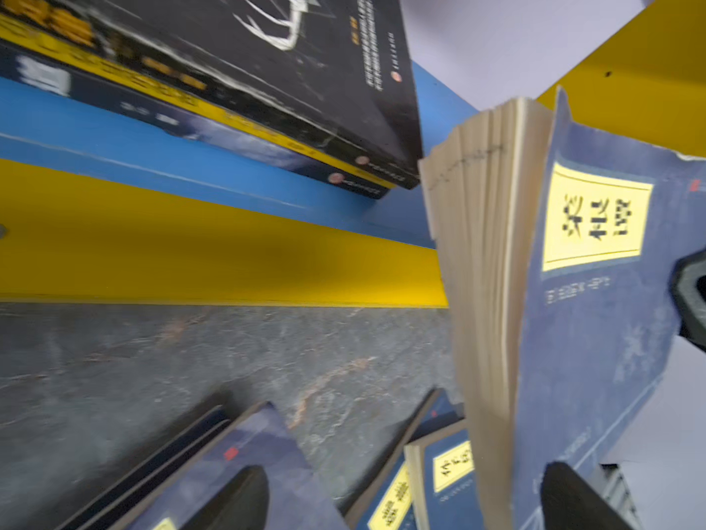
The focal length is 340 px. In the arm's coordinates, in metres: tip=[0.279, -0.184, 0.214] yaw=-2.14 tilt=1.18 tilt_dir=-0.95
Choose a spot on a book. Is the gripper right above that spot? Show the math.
Book: at (567, 210)
Where the gripper would land: (190, 509)
Offset right in the image ≈ 0.026 m
Offset up in the image ≈ 0.074 m
Image right, in the arm's axes = (cos(yaw), sin(yaw)) = (cos(-2.14), sin(-2.14)) = (-0.539, -0.842)
Image up, in the arm's axes = (-sin(yaw), cos(yaw)) = (0.842, -0.539)
Move = offset right * image right + offset up * image up = 0.026 * (-0.539, -0.842) + 0.074 * (0.842, -0.539) = (0.048, -0.062) m
New position = tip + move = (0.279, -0.184) + (0.048, -0.062) = (0.327, -0.246) m
Length of the move = sqrt(0.048^2 + (-0.062)^2) = 0.078 m
Lined up (within 0.02 m)? 0.078 >= 0.02, so no
